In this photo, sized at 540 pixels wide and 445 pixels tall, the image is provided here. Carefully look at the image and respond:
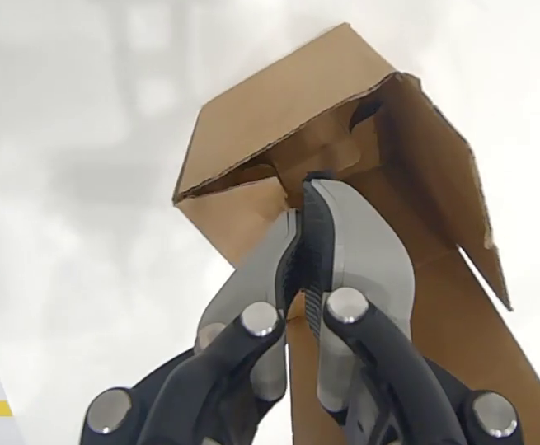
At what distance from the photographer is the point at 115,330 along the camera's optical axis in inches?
12.14

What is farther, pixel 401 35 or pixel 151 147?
pixel 151 147

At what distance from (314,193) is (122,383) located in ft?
1.04

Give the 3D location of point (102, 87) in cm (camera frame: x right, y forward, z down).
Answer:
(-8.3, 19.9, -6.5)

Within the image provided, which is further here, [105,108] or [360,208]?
[105,108]

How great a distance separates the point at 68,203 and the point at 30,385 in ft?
0.66

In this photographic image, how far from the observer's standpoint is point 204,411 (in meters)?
0.07

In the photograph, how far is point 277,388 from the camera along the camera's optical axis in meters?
0.09

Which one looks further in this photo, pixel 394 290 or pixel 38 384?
pixel 38 384

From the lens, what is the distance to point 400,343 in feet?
0.24

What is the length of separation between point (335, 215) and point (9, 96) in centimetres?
18.8

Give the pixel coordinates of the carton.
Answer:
(274, 118)

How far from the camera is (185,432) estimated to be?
0.07 m

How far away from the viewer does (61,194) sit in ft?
0.78

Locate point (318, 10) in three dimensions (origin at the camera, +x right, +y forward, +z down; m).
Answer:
(0.020, 0.177, -0.097)

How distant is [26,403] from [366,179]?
1.163ft

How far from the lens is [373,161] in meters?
0.22

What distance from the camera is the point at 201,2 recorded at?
6.93 inches
